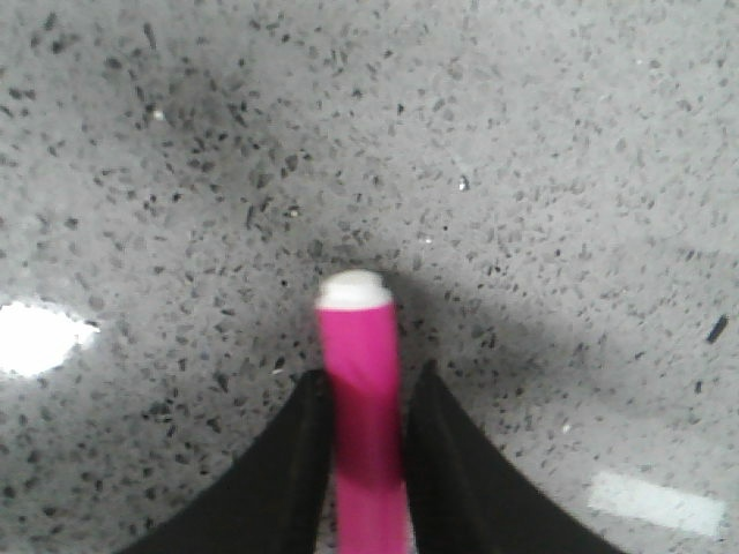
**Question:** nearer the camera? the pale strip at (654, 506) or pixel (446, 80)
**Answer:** pixel (446, 80)

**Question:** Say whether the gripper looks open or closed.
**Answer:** Mostly closed, around a pink stick

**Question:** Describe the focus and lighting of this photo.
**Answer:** The photo is soft and slightly blurry, with bright reflections on the speckled surface.

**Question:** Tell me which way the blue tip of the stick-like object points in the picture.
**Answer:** The tip is white, not blue; it points up.

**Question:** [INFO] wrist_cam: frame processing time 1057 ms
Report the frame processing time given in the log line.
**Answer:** The frame processing time was 1057 ms.

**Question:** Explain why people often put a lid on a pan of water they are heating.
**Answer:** A lid keeps heat and steam in, so the water boils sooner.

